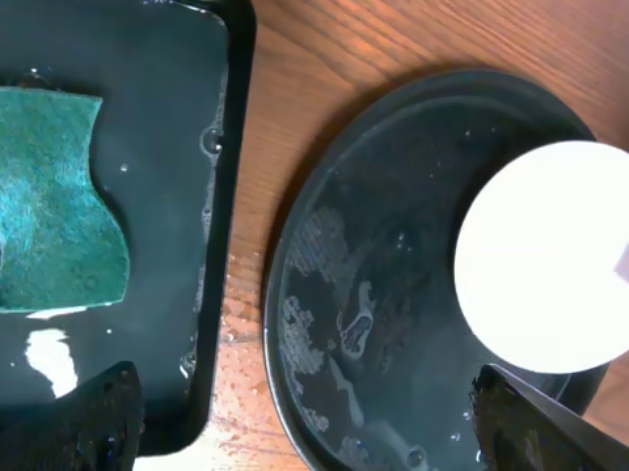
What's the z-distance of the surface at (199, 75) from the camera (centimetres)?
Answer:
roughly 26.2 cm
Give the pixel coordinates of a round tray.
Answer:
(383, 326)
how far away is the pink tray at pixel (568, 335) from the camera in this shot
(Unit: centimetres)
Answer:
not in view
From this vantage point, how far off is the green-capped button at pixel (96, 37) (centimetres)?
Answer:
no green-capped button in this image
